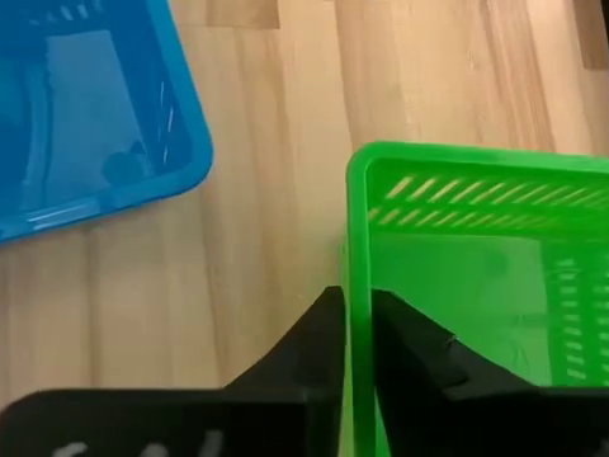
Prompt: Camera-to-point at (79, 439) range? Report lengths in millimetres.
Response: 37 mm

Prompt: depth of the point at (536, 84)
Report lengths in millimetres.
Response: 181 mm

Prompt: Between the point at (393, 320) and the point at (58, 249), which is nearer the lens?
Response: The point at (393, 320)

